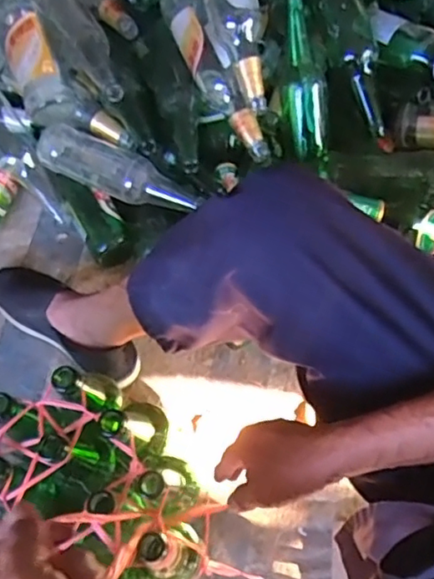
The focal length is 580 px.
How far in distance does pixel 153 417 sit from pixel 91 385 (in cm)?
7.8

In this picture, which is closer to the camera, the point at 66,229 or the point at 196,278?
the point at 196,278

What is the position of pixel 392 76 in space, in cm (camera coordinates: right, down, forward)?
(26.2, -31.6, 86.9)

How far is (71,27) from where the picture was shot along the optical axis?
883 millimetres

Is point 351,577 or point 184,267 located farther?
point 184,267

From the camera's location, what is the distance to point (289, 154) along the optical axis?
919 mm

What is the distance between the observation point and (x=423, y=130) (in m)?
0.842

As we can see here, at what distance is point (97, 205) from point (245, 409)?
38.0cm

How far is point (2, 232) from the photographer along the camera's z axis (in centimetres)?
94.2

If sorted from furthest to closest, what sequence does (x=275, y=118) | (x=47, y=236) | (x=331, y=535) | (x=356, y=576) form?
(x=47, y=236)
(x=275, y=118)
(x=331, y=535)
(x=356, y=576)

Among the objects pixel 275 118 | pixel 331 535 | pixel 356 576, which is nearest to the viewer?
pixel 356 576

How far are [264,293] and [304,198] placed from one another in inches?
3.44

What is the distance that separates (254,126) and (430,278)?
0.433m

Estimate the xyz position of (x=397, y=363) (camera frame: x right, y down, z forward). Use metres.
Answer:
(0.142, 0.058, 0.447)

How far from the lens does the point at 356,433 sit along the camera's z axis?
1.380ft

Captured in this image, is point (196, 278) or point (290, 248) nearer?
point (290, 248)

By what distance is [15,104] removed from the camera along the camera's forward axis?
35.55 inches

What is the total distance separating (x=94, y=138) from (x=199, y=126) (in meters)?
0.156

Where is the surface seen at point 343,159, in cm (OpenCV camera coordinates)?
(17.1, -17.5, 78.6)

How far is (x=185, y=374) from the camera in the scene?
833 millimetres

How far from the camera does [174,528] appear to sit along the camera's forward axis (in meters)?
0.588

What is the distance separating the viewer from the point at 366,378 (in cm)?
46.5

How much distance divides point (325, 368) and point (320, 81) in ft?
1.593
